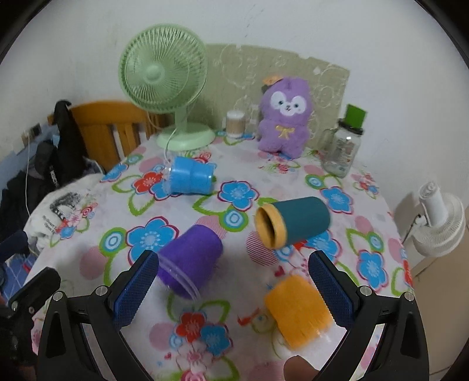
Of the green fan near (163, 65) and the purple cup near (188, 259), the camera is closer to the purple cup.
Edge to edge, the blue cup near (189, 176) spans 73 mm.
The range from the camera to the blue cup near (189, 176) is 288 mm.
